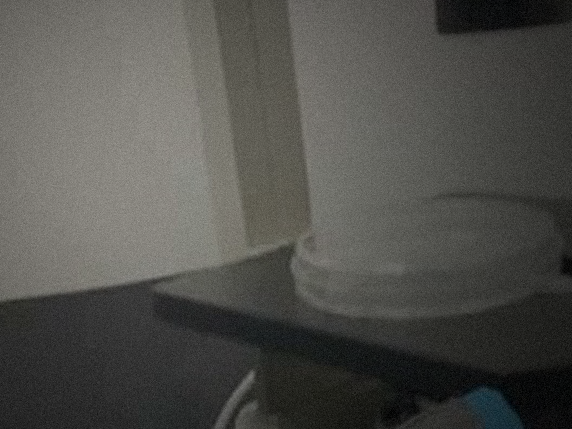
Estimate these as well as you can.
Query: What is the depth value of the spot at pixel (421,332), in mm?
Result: 264
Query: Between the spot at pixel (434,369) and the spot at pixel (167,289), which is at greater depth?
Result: spot at pixel (167,289)
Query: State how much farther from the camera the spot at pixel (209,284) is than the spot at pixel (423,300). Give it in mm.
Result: 59
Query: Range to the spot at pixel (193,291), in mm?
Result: 336
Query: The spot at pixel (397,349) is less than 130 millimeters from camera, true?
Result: Nope
